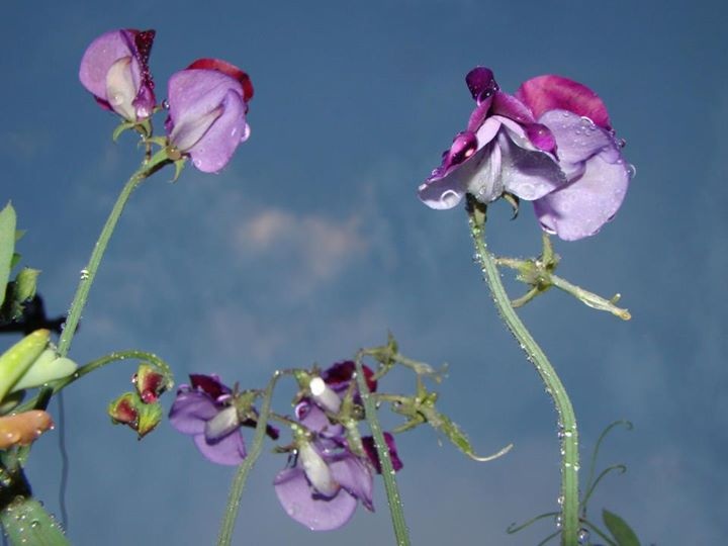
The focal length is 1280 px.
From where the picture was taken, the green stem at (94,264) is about 40 cm away.
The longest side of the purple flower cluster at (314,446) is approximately 9 cm.
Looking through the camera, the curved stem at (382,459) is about 40 cm away.
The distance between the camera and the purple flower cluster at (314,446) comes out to 47 cm.
